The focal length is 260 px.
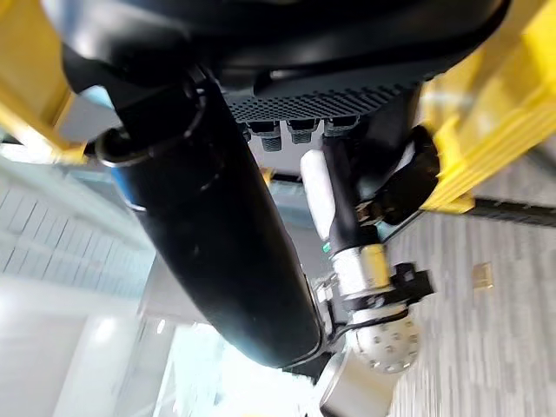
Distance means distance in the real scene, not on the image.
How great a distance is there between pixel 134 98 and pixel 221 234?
3.2 centimetres

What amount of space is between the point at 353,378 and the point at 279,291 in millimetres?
239

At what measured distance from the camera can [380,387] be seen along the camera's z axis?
10.28 inches

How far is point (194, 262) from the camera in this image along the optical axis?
2.59 inches

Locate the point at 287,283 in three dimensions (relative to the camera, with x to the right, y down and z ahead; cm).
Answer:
(0.3, 2.0, 7.7)

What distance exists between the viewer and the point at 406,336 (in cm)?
26.3

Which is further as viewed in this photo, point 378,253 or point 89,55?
point 378,253

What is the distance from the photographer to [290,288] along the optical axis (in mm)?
79

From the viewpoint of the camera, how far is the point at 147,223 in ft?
0.205

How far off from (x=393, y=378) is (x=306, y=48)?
0.311m

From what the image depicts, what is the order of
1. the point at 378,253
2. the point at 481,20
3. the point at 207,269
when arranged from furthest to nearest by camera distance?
the point at 378,253 > the point at 207,269 > the point at 481,20

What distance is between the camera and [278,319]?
81 mm

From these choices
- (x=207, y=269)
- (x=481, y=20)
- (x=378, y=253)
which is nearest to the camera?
(x=481, y=20)

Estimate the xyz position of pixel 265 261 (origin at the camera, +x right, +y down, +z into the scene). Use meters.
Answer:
(-0.003, 0.012, 0.071)

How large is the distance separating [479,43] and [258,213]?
0.057 metres

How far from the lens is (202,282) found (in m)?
0.069

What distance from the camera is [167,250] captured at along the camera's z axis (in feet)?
0.214

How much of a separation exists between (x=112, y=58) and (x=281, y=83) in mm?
31

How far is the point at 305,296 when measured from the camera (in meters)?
0.085

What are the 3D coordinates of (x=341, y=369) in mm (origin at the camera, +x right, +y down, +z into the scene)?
(64, 151, 259)

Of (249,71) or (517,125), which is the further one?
(517,125)

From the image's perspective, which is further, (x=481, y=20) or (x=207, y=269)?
(x=207, y=269)
